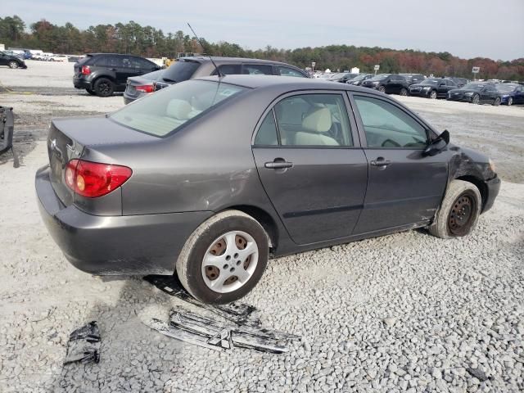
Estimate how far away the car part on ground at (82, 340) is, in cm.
264.3
